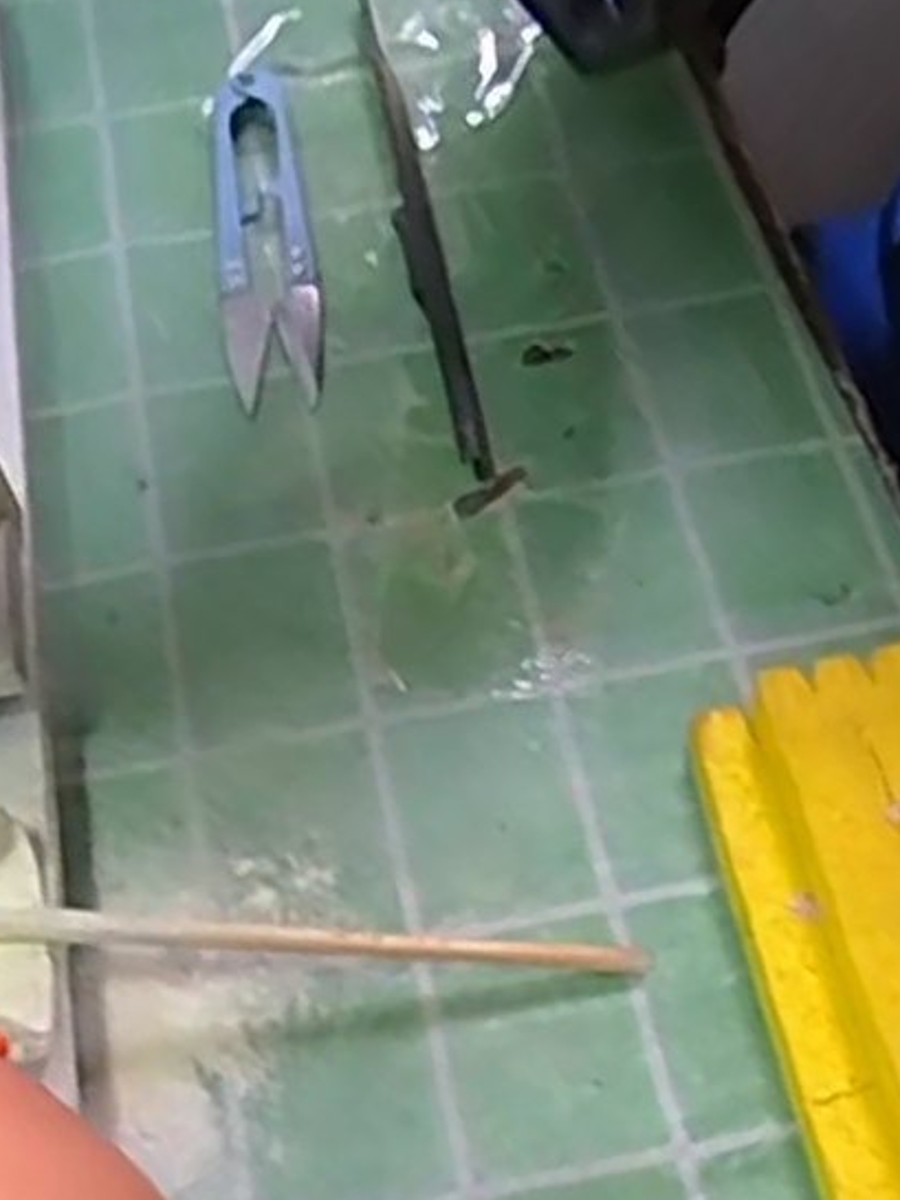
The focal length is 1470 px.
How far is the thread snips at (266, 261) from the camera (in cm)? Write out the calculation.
Edge pixels: (271, 72), (308, 406)
Actual size ≈ 8.4 cm
Apparent size = sqrt((308 - 271)^2 + (406 - 72)^2) = 336 px
Distance from the camera = focal length * actual size / apparent size = 1470 * 8.4 / 336 = 36.8 cm
